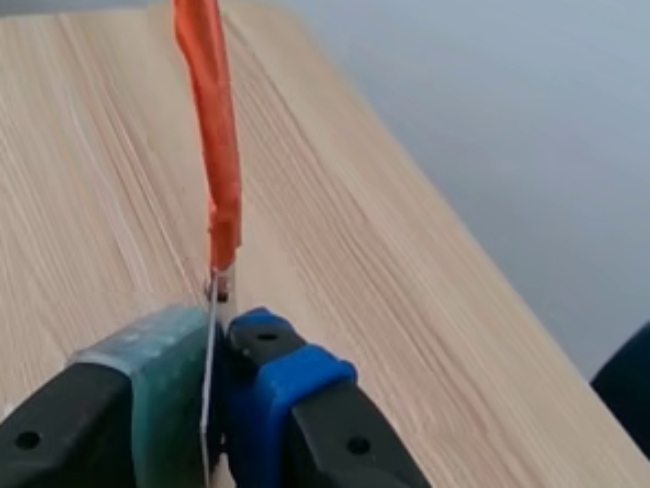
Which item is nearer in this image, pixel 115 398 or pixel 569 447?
pixel 115 398

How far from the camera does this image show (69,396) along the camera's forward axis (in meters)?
0.093

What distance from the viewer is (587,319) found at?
3.650ft

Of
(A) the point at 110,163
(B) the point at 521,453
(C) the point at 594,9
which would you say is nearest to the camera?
(B) the point at 521,453

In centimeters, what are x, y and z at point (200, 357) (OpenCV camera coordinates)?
(-1.7, 1.5, 11.4)

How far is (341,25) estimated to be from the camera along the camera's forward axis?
109.3 centimetres

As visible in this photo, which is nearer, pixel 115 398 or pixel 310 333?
pixel 115 398

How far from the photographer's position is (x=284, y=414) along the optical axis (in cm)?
9.7

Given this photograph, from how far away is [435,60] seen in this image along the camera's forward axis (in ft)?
3.448

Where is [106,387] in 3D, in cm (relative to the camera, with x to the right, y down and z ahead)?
(-2.5, 1.6, 9.6)

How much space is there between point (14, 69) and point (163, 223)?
0.747 feet

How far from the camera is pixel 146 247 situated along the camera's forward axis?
0.589 m

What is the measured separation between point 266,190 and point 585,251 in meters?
0.552

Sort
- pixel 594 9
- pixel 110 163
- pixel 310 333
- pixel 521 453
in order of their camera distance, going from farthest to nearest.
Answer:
pixel 594 9
pixel 110 163
pixel 310 333
pixel 521 453

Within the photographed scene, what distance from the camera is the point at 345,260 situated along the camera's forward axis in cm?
60.9

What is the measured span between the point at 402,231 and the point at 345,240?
4.7 cm

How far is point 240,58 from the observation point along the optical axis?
2.595 feet

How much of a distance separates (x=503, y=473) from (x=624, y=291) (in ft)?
2.080

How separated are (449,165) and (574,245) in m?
0.185

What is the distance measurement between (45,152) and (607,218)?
665 mm

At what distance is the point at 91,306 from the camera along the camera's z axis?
54.0 cm

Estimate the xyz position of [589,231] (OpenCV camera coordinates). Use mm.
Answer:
(318, -13, 1049)

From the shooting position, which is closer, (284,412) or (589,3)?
(284,412)
